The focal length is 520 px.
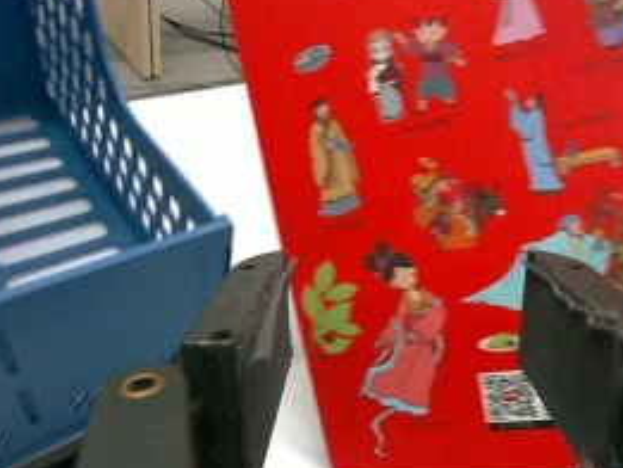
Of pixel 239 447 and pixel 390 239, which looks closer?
pixel 239 447

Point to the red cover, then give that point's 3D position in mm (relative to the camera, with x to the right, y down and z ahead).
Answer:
(480, 122), at (62, -40, 184)

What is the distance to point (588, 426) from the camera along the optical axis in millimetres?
74

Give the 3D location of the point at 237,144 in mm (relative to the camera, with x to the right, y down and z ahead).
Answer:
(-56, -69, 414)

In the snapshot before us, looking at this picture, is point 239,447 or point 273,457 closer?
point 239,447

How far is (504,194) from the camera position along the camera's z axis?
0.18m

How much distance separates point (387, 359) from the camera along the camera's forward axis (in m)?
0.21

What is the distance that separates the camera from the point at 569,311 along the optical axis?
0.264ft

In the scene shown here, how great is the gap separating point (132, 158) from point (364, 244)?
0.14 metres

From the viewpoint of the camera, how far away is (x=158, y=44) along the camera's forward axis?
5.699ft

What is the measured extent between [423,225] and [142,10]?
1.70 meters

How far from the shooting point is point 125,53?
1.84 m

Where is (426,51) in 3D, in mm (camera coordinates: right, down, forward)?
(42, -67, 188)

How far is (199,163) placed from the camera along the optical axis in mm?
387

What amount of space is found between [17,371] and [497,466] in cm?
18.5

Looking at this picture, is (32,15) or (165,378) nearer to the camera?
(165,378)

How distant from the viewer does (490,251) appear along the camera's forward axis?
7.45 inches

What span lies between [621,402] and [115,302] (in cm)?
17.3
